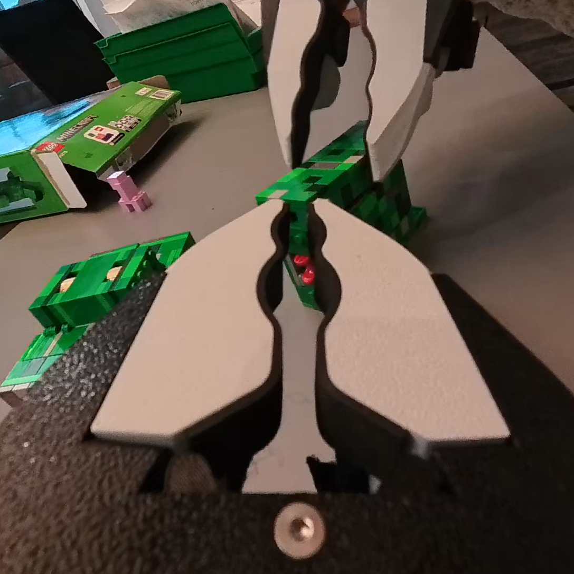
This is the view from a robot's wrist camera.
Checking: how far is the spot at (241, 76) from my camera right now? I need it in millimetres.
Looks like 613 millimetres.
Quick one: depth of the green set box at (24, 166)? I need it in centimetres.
I'd say 43 centimetres.
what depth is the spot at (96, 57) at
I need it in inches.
Looks like 57 inches.
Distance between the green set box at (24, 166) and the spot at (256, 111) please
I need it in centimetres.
Around 28 centimetres.
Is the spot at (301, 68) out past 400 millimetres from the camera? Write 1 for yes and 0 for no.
0
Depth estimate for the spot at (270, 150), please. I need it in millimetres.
Looks like 429 millimetres.
